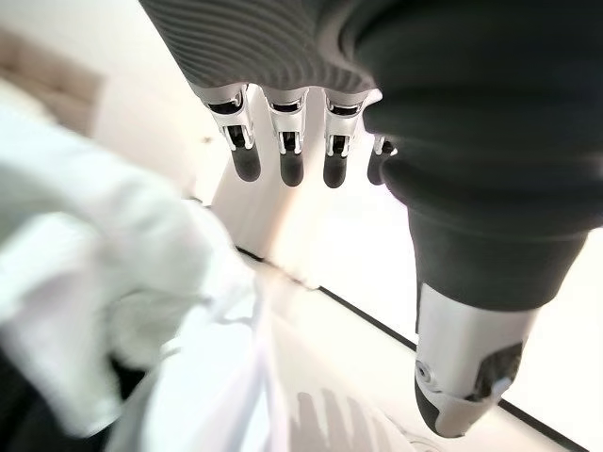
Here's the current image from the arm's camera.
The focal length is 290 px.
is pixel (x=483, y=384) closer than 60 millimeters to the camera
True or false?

False.

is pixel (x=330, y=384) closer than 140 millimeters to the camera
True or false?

False.

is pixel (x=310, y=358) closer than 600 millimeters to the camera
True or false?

True.

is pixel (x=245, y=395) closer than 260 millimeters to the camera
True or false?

True.

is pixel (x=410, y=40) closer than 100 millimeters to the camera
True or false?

True.

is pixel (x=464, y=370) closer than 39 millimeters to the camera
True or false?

False.

